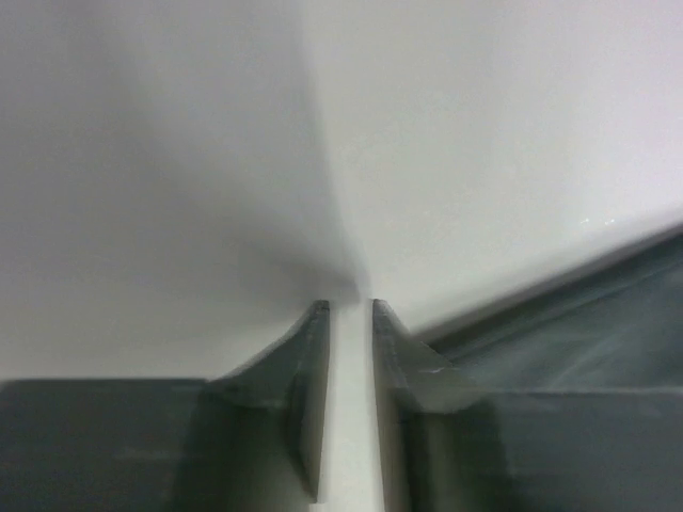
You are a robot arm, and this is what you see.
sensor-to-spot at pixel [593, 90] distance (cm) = 14.7
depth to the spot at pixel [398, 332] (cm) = 11.0
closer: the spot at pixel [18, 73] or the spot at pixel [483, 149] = spot at pixel [18, 73]
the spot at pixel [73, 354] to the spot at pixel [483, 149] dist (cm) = 15.1
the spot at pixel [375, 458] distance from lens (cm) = 19.2
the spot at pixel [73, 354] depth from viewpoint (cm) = 13.1
